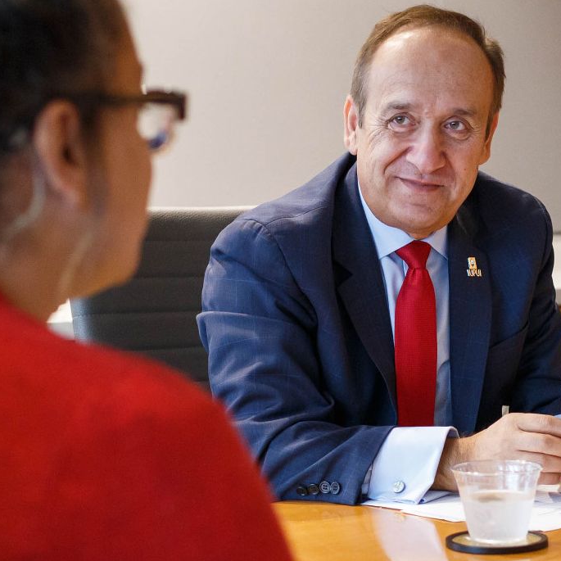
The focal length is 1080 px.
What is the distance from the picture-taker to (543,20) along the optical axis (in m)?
4.03

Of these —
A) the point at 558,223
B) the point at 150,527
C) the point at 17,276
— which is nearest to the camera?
the point at 150,527

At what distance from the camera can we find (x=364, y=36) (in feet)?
12.0

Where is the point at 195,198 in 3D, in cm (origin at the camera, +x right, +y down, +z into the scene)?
(-27, -26, 339)

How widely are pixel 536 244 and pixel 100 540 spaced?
1.57 meters

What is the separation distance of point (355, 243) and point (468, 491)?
672 mm

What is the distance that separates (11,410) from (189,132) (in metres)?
2.92

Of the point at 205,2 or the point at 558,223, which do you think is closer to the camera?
the point at 205,2

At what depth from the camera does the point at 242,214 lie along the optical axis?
195 centimetres

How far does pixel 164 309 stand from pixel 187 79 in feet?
5.06

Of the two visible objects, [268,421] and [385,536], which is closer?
[385,536]

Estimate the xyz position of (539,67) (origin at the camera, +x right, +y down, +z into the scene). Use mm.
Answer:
(968, -797, 4019)

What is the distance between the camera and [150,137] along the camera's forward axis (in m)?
0.71

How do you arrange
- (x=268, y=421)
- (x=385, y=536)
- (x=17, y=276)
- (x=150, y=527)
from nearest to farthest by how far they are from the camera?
1. (x=150, y=527)
2. (x=17, y=276)
3. (x=385, y=536)
4. (x=268, y=421)

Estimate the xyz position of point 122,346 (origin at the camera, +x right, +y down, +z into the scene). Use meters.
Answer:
(-0.28, 0.12, 1.93)

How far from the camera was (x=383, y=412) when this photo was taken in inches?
67.8

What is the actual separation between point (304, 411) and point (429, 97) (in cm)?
59

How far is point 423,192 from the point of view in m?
1.81

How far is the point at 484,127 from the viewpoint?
1.89 meters

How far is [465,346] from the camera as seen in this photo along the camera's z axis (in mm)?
1794

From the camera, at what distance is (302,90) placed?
140 inches

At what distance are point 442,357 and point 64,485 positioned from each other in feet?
4.51
